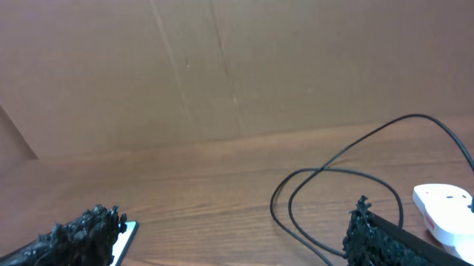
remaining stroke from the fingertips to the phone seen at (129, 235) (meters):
0.250
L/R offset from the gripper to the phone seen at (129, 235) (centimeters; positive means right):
-19.8
